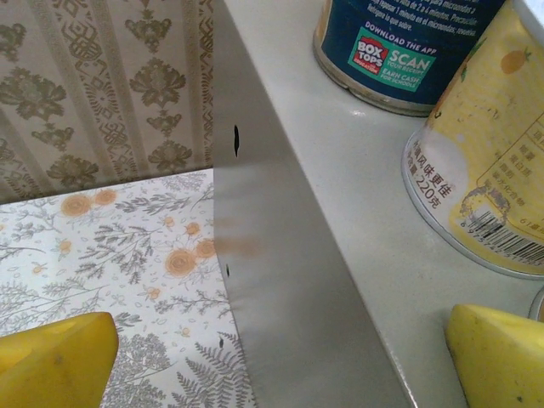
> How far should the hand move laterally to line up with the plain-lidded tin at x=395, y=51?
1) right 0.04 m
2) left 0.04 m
1
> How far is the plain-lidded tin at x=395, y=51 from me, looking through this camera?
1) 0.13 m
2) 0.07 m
1
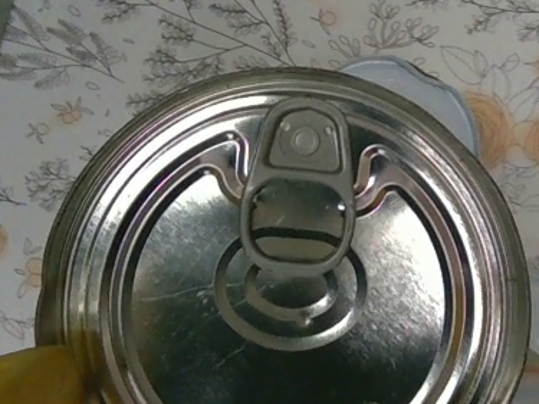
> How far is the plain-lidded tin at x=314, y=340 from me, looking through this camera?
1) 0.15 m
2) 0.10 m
2
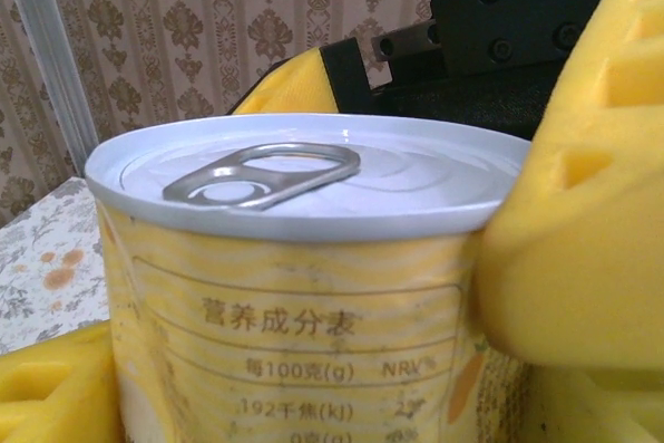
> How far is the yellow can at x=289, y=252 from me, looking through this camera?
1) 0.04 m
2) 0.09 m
1
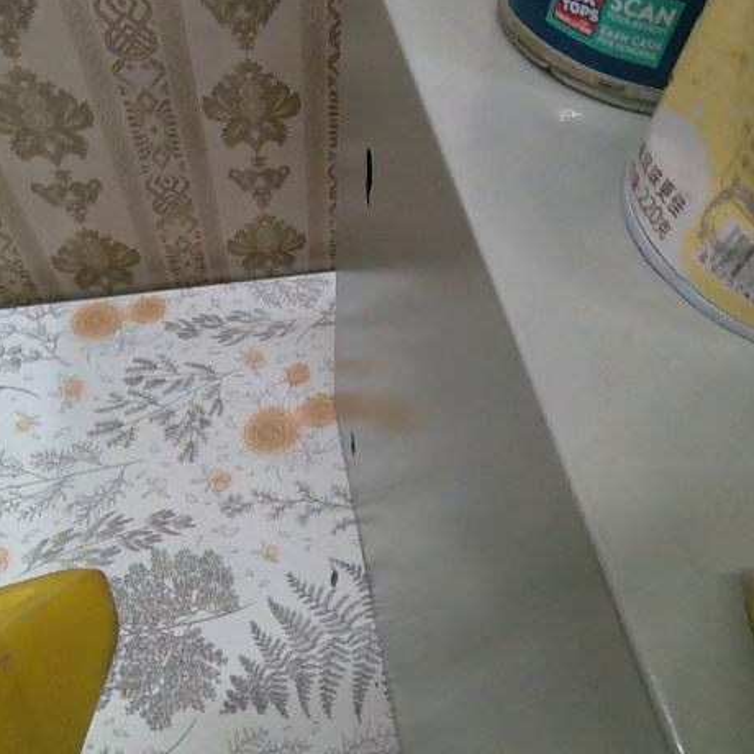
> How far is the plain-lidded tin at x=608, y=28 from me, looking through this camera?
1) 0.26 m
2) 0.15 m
2
